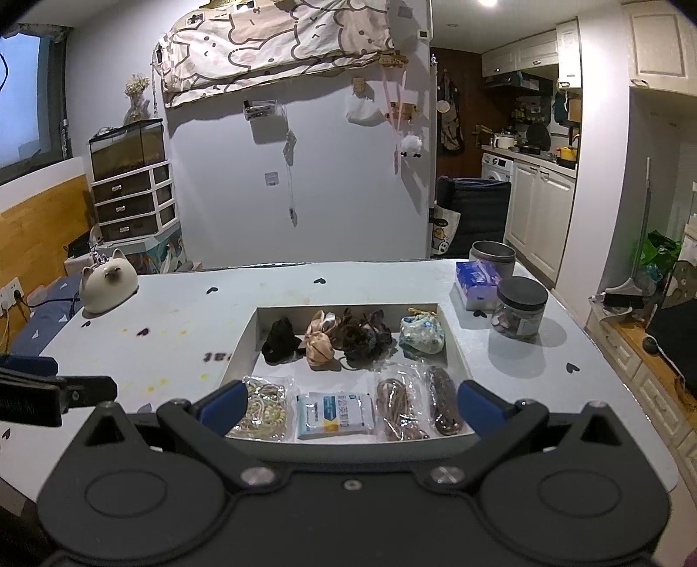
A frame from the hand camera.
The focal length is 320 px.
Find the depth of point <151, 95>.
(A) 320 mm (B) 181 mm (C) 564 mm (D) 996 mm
D

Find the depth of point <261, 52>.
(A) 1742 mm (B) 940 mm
B

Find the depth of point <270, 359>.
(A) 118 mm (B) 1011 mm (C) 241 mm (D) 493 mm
D

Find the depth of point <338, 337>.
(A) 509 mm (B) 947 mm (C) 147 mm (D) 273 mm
A

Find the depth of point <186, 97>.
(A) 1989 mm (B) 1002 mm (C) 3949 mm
B

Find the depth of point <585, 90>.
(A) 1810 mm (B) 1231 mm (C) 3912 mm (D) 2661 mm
B

